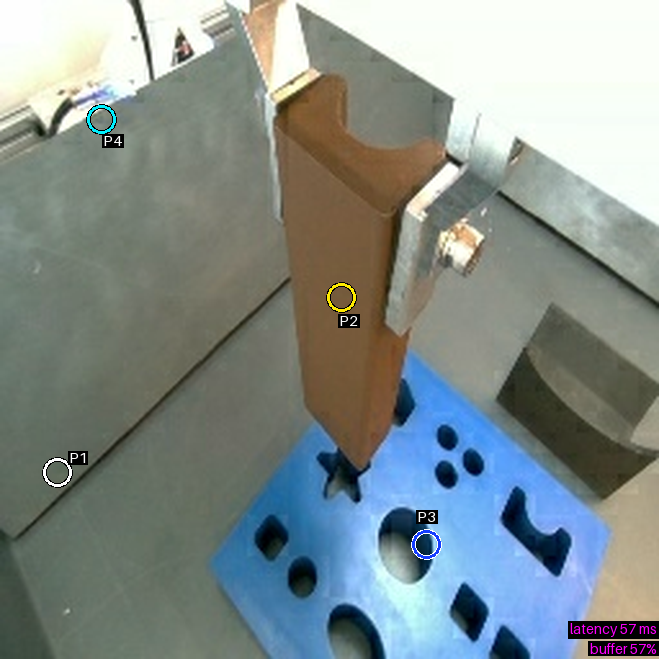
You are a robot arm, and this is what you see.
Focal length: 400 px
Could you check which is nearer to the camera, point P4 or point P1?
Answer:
point P4
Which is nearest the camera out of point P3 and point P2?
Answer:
point P2
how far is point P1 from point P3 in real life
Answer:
326 millimeters
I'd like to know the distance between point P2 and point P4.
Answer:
219 millimeters
